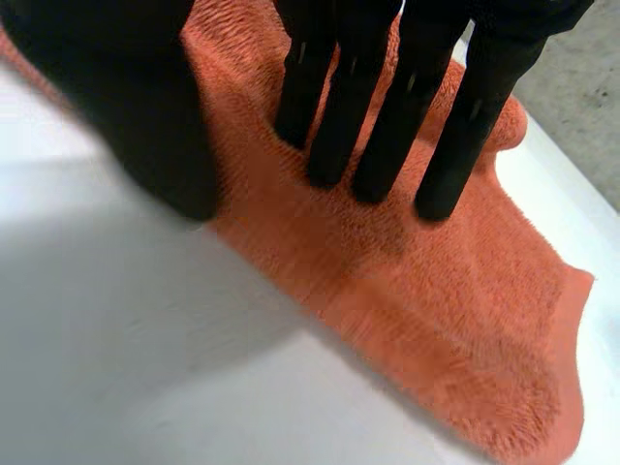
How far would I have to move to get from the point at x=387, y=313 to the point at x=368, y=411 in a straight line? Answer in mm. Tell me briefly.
The Euclidean distance from the point at x=387, y=313 to the point at x=368, y=411 measures 34 millimetres.
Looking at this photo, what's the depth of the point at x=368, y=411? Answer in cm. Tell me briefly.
The camera sees the point at x=368, y=411 at a depth of 12.7 centimetres.
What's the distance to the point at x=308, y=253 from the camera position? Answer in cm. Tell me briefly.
The point at x=308, y=253 has a depth from the camera of 13.8 centimetres.
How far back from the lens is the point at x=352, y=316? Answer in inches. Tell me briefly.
The point at x=352, y=316 appears at a camera distance of 5.4 inches.
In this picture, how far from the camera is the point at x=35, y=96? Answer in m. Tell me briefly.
The point at x=35, y=96 sits 0.122 metres from the camera.
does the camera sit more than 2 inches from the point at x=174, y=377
yes
